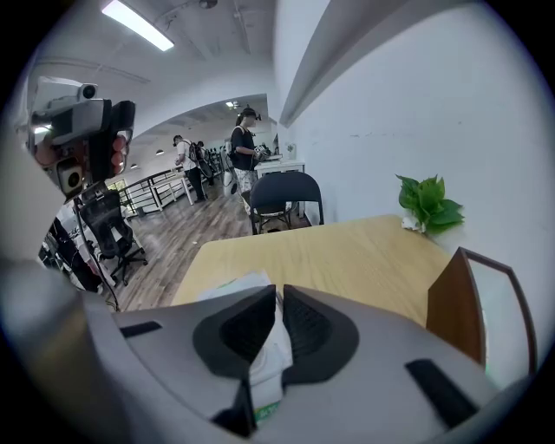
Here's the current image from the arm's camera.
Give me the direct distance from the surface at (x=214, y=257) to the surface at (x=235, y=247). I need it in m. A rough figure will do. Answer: That's roughly 0.06 meters.
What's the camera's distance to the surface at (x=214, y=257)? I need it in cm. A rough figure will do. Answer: About 30 centimeters from the camera.
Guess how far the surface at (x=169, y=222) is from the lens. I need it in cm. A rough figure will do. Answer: The depth is 221 centimeters.
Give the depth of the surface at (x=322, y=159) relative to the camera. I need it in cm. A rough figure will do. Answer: Estimated at 97 centimeters.
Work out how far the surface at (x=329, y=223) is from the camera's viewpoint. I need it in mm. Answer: The surface at (x=329, y=223) sits about 1022 millimeters away.
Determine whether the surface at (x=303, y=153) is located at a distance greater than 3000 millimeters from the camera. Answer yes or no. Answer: No.
